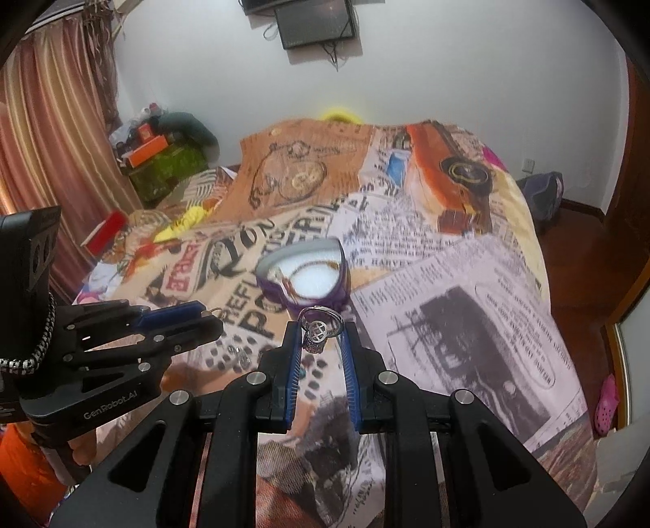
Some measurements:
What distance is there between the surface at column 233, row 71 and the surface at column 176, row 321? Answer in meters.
1.661 m
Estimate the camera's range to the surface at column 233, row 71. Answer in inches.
44.9 in
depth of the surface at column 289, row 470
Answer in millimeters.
120 mm
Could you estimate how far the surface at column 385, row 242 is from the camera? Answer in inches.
11.9 in
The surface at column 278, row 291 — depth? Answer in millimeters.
251 mm
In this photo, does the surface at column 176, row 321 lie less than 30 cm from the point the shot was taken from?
Yes
